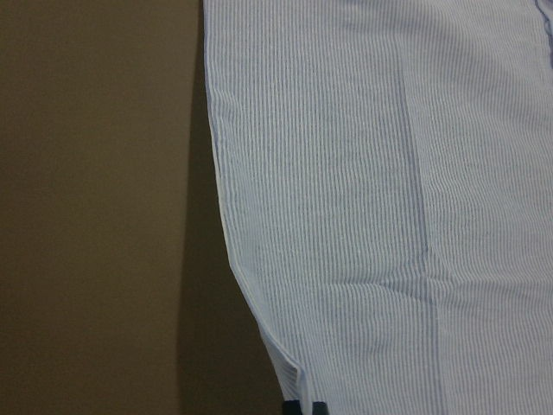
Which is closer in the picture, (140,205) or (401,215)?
(140,205)

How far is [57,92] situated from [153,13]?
74 millimetres

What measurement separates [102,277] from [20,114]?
95mm

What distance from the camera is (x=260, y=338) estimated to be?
0.203 meters

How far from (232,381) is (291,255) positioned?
6.9cm

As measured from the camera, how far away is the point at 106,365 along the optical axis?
18.4 centimetres

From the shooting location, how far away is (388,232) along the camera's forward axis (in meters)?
0.235

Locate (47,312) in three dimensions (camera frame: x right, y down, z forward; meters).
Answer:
(-0.105, 0.047, 0.184)

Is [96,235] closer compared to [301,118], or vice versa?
[96,235]

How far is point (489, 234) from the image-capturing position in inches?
9.89

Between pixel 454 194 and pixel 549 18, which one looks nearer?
pixel 454 194

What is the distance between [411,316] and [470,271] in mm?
50

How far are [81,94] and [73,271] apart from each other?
9.4 cm

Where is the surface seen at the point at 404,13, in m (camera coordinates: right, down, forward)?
(0.088, -0.135, 0.276)

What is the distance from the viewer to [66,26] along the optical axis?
0.729 feet

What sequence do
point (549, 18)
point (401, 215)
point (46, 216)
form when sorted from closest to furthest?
point (46, 216) → point (401, 215) → point (549, 18)

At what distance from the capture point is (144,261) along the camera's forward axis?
0.200m

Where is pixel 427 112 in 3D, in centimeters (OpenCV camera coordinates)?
(9.9, -6.4, 26.4)

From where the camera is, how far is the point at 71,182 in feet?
0.661

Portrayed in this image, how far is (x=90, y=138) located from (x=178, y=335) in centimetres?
11.1

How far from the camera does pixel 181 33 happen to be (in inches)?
9.37

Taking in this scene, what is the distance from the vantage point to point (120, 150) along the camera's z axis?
0.212 m

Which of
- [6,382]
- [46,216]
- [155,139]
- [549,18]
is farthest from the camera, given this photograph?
[549,18]
